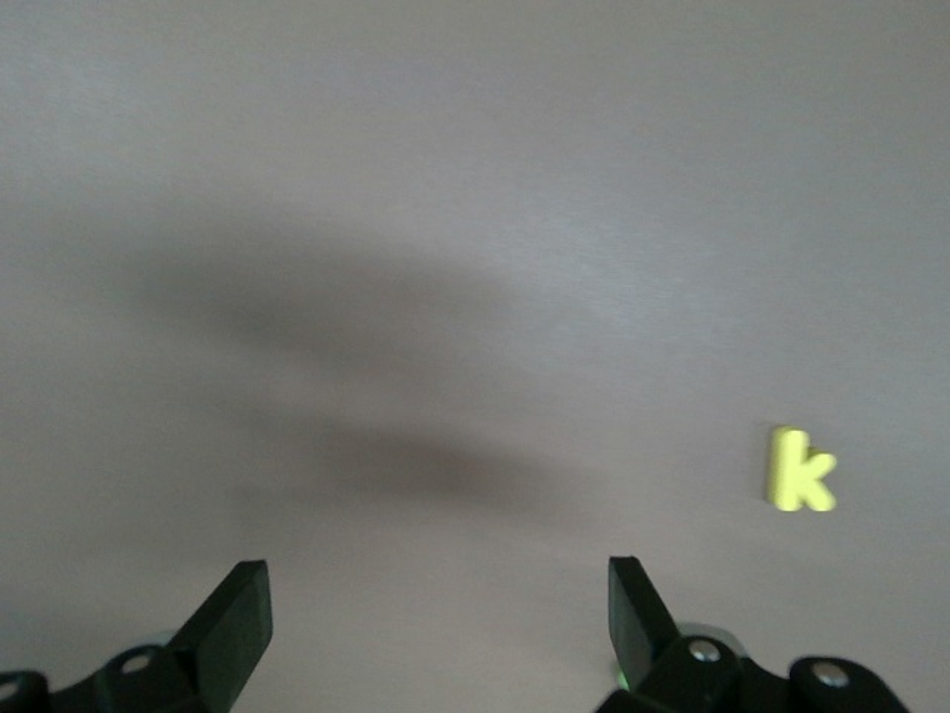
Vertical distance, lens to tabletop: 22 cm
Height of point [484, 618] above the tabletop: 0 cm
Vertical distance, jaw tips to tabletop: 7 cm
